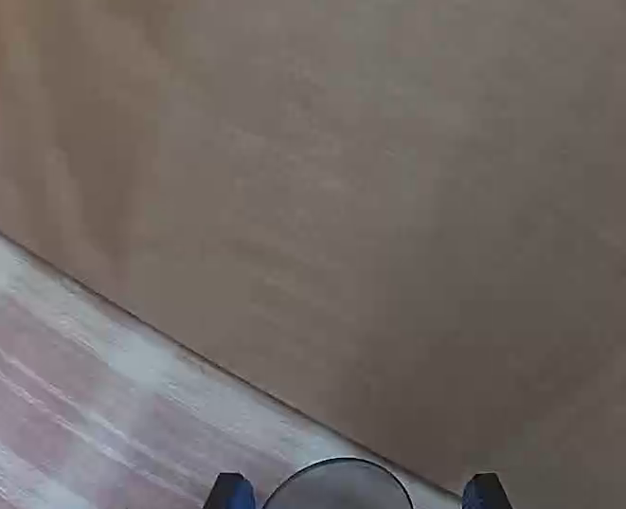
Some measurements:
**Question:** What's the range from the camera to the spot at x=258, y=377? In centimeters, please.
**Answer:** Somewhere near 12.9 cm.

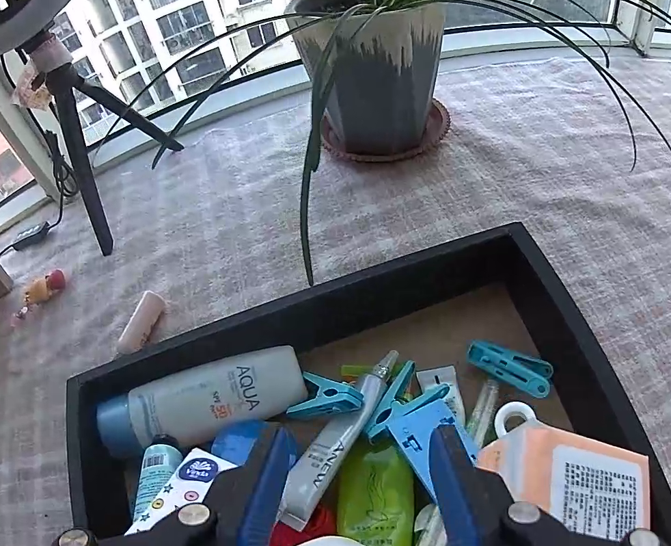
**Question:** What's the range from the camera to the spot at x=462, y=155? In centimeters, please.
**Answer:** Somewhere near 37.1 cm.

